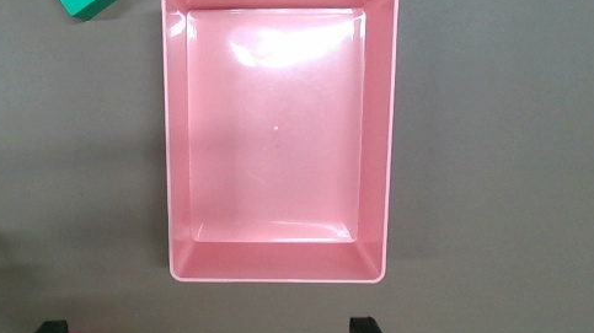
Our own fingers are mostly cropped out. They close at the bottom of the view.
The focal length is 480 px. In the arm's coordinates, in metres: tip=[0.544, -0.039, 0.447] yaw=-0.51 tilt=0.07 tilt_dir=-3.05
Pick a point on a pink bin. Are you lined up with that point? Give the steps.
Pink bin: at (276, 270)
Where the gripper would land: (251, 143)
Gap right in the picture ≈ 0.031 m
Gap up in the picture ≈ -0.137 m
Picture right, in the arm's axes = (cos(yaw), sin(yaw)) = (cos(-0.51), sin(-0.51)) = (0.873, -0.488)
Picture up, in the arm's axes = (-sin(yaw), cos(yaw)) = (0.488, 0.873)
Move = gap right × picture right + gap up × picture up = 0.031 × (0.873, -0.488) + (-0.137) × (0.488, 0.873) = (-0.040, -0.135) m
New position = tip + move = (0.544, -0.039) + (-0.040, -0.135) = (0.504, -0.174) m
Distance to move = √((-0.040)² + (-0.135)²) = 0.141 m
Lined up (within 0.02 m)? 0.141 ≥ 0.02, so no
